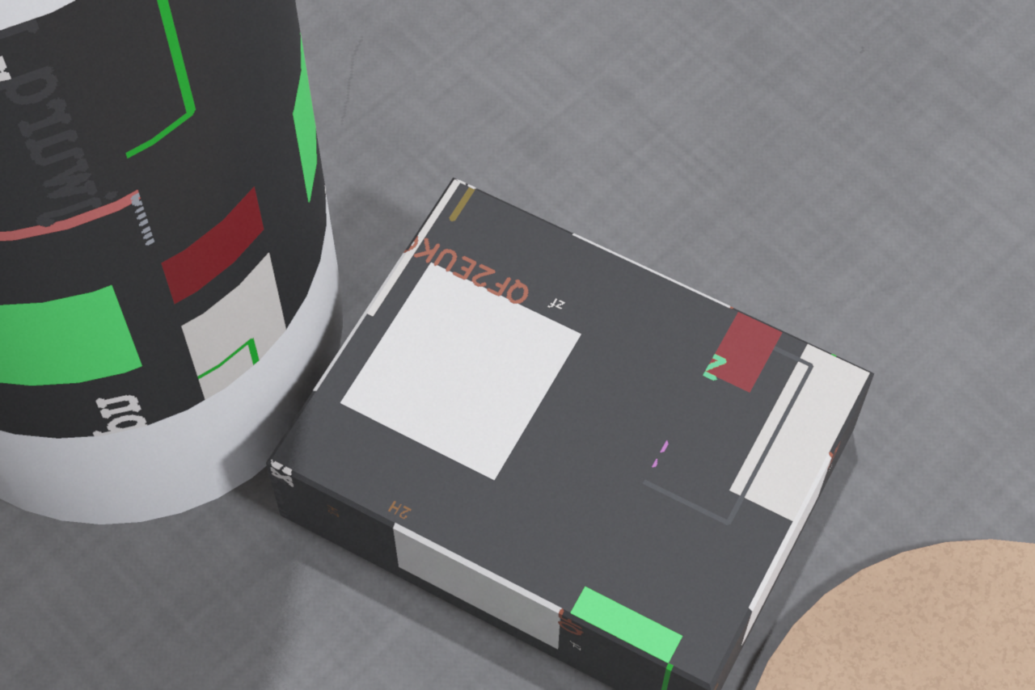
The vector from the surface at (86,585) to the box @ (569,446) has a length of 9.6 cm.
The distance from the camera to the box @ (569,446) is 35.7 cm.
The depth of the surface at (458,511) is 35.1 cm.
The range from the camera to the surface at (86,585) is 37.3 cm.
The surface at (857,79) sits 42.6 cm from the camera.
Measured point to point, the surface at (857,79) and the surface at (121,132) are 20.3 cm apart.
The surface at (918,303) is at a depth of 40.1 cm.
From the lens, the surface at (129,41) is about 25.7 cm away.
